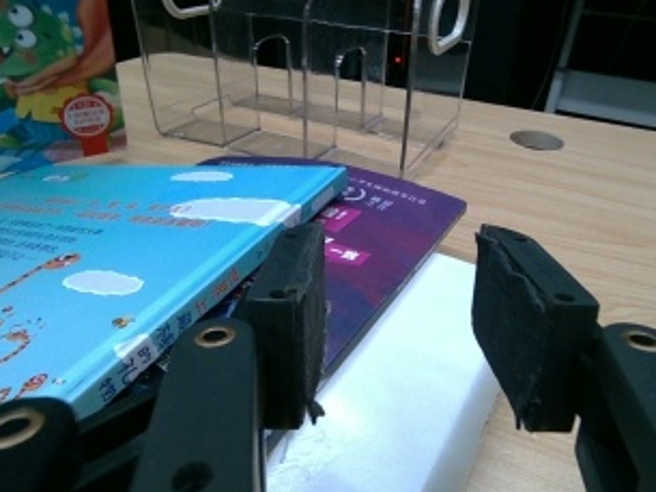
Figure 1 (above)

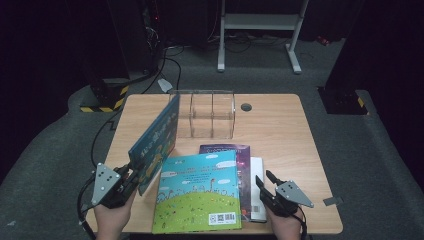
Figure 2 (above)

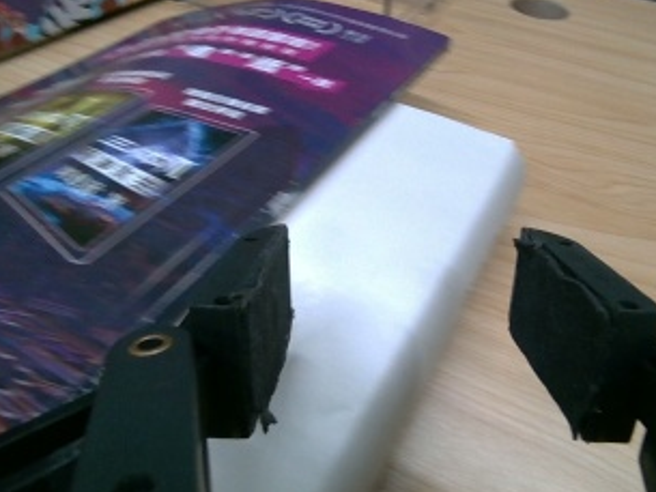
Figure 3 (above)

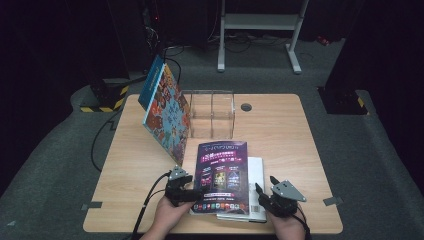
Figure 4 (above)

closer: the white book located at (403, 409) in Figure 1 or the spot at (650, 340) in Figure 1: The spot at (650, 340) in Figure 1
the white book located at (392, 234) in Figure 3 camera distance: 14.1 cm
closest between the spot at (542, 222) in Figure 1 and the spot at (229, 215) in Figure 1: The spot at (229, 215) in Figure 1
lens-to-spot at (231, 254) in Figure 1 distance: 17.4 cm
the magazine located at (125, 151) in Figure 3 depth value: 15.2 cm
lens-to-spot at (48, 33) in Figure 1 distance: 32.5 cm
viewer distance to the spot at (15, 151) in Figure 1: 34.8 cm
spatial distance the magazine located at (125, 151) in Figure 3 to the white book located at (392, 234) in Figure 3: 8.8 cm
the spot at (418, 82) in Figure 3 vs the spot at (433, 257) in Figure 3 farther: The spot at (418, 82) in Figure 3
